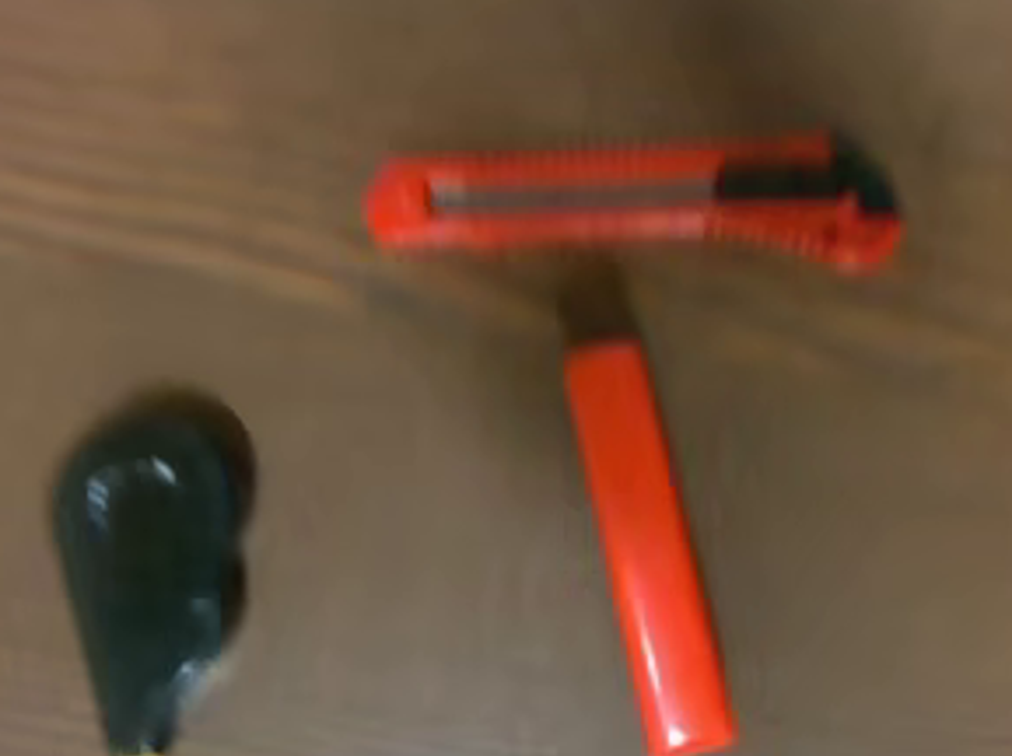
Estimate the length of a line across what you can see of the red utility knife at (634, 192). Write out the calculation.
Real span ≈ 14.5 cm
Opposite edges: (373, 182), (895, 203)
Span in pixels = √((895 − 373)² + (203 − 182)²) = 522 px
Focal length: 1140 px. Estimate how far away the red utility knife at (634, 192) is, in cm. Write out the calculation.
Depth = focal length × real span ÷ span in pixels = 1140 × 14.5 ÷ 522 = 31.7 cm
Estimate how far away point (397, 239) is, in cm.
31.2
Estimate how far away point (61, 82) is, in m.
0.322
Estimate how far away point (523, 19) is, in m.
0.334
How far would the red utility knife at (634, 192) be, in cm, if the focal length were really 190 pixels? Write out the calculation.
Depth = focal length × real span ÷ span in pixels = 190 × 14.5 ÷ 522 = 5.3 cm
